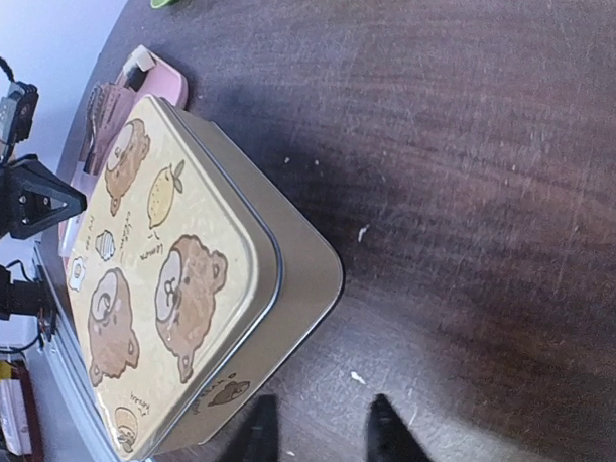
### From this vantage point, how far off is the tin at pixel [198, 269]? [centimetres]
13.7 centimeters or so.

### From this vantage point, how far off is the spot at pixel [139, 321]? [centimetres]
16.3 centimeters or so.

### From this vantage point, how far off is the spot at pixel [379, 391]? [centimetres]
14.1 centimeters or so.

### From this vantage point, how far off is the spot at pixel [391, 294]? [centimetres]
14.7 centimeters or so.

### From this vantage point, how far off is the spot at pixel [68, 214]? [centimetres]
25.9 centimeters or so.

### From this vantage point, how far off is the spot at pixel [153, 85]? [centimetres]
32.9 centimeters or so.

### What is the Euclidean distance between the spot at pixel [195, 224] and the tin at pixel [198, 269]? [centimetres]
2.0 centimeters or so.

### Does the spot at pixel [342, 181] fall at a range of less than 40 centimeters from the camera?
yes

